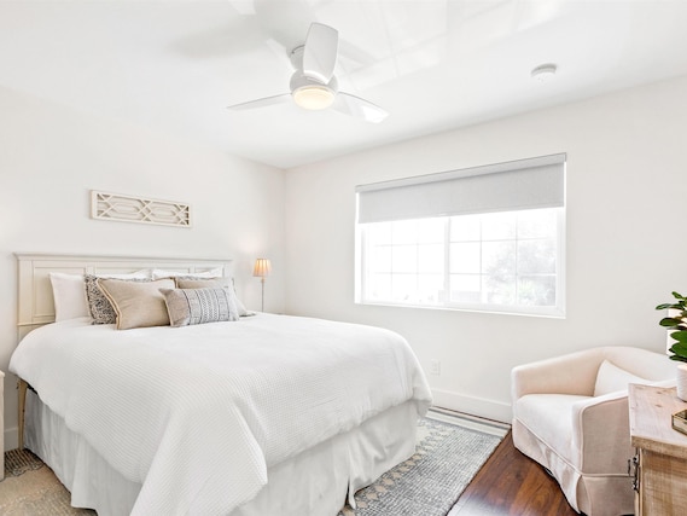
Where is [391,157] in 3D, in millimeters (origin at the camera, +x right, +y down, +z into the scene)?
(463, -959, 3667)

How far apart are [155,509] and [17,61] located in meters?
2.55

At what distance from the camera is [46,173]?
275 cm

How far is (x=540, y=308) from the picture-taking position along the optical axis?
9.57 ft

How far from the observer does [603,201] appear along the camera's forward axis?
8.62ft

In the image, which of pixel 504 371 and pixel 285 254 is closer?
pixel 504 371

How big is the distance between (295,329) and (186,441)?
3.85 feet

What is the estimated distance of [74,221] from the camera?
114 inches

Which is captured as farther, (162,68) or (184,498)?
(162,68)

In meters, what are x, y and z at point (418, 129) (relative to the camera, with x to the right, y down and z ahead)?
(0.64, -1.10, 3.29)

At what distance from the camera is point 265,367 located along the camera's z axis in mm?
1635

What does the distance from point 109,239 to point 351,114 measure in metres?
2.19

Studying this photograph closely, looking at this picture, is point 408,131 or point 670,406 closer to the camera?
point 670,406

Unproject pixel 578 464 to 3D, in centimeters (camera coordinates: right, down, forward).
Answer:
(112, 98, 182)

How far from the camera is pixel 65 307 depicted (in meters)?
2.63

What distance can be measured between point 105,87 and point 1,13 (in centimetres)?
72

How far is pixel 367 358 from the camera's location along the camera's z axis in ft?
6.93

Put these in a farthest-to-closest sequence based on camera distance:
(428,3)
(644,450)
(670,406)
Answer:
1. (428,3)
2. (670,406)
3. (644,450)

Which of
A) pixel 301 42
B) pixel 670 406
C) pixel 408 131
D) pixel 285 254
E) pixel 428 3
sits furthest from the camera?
pixel 285 254

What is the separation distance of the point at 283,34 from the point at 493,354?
2.66m

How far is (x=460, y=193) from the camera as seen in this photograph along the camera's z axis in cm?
325

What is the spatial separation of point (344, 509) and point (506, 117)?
2890 millimetres

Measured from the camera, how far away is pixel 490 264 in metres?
3.17
